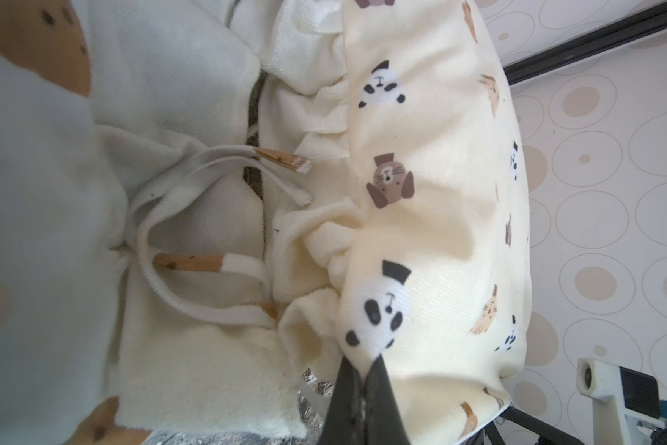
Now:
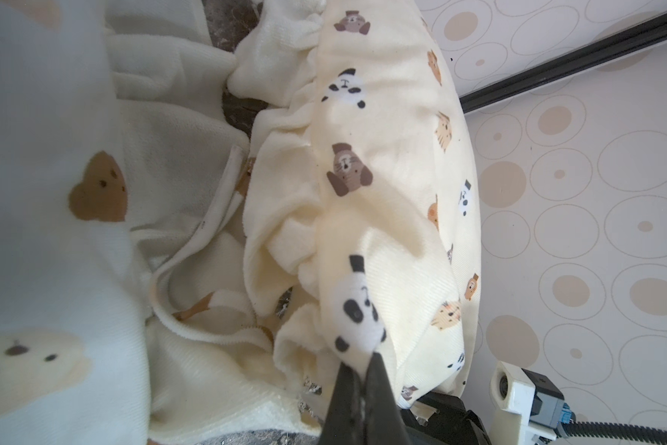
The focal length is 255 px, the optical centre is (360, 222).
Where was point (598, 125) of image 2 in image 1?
[630, 106]
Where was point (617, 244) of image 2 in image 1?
[649, 233]
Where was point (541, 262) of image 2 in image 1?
[563, 252]
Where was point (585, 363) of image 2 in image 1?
[610, 361]
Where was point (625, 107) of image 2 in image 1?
[661, 85]
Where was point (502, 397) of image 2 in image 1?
moved
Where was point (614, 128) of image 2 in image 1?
[648, 109]
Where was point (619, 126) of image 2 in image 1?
[654, 106]
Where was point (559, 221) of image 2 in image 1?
[584, 209]
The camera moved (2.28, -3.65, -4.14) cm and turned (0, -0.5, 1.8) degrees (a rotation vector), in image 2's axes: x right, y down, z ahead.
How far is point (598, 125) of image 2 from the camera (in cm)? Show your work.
In image 1: (630, 106)
Lens distortion: small
With the camera's turn undone = (630, 106) rotated by (0, 0.5, -1.8) degrees = (631, 96)
Shift in x = 631 - 598 = 33 px
Pixels from centre = 631 - 360 = 271 px
Depth = (focal length * move right - pixels from centre * move ahead) / shift = (255 * 2.28 - 271 * (-4.14)) / 33 = (581.4 - (-1121.94)) / 33 = 1703.34 / 33 = 51.6 cm
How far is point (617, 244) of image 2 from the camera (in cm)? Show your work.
In image 1: (649, 233)
Lens distortion: small
With the camera's turn undone = (649, 233) rotated by (0, 0.5, -1.8) degrees = (654, 224)
Shift in x = 654 - 617 = 37 px
Pixels from centre = 654 - 360 = 294 px
Depth = (focal length * move right - pixels from centre * move ahead) / shift = (255 * 2.28 - 294 * (-4.14)) / 37 = (581.4 - (-1217.16)) / 37 = 1798.56 / 37 = 48.6 cm
